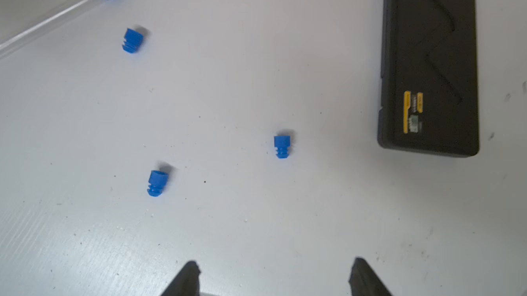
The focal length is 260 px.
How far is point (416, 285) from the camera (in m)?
0.255
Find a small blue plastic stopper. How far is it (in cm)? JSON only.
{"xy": [133, 38], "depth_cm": 27.7}
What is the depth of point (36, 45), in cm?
28.0
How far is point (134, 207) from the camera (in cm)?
25.5
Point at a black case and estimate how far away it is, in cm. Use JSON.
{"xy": [430, 7], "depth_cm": 28.2}
